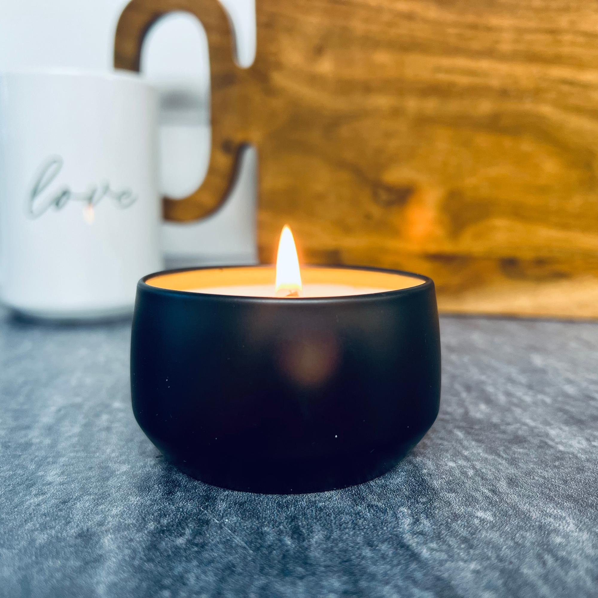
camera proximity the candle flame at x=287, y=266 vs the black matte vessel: The black matte vessel
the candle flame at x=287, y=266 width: 6 millimeters
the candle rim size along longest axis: 75 millimeters
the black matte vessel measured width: 74 millimeters
